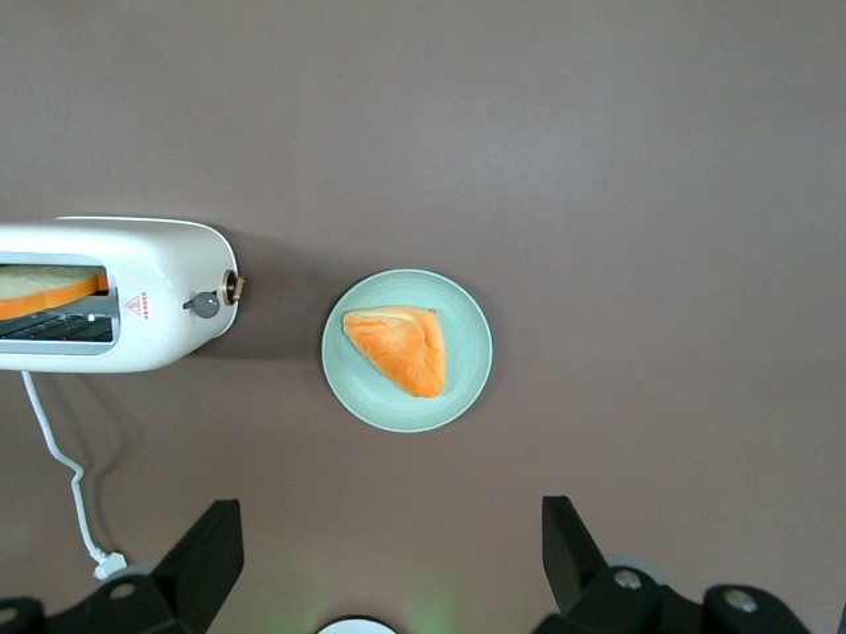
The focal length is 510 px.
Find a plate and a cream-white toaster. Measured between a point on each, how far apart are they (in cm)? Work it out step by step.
Plate: at (463, 383), depth ≈ 61.2 cm
Cream-white toaster: at (147, 338), depth ≈ 44.1 cm
Difference in the image plane ≈ 29.3 cm
Depth difference = 61.2 − 44.1 = 17.1 cm
Straight-line distance = √(difference in the image plane² + depth difference²) = √(29.3² + 17.1²) = 33.9 cm
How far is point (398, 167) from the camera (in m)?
0.57
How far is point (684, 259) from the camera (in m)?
0.60
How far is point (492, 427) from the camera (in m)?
0.64
